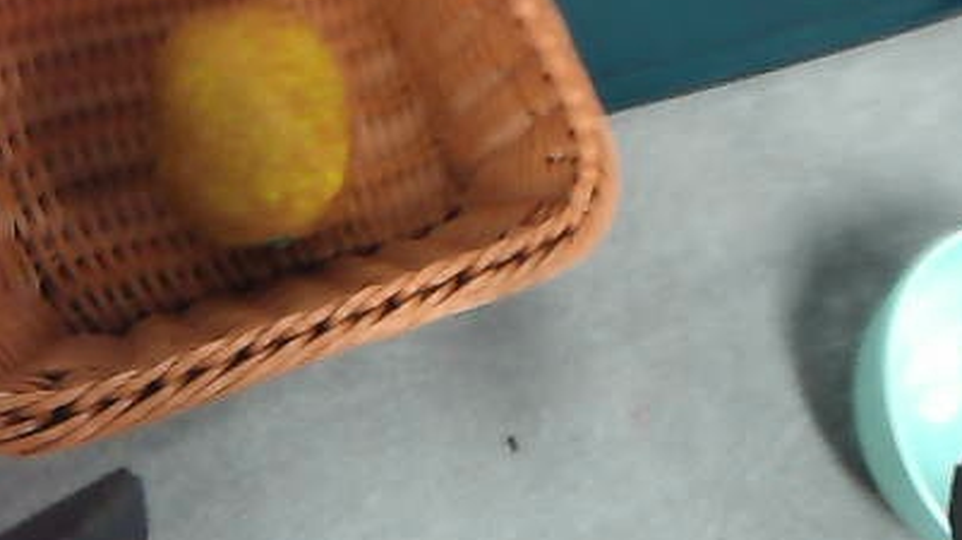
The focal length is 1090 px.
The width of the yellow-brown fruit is 5.4 cm.
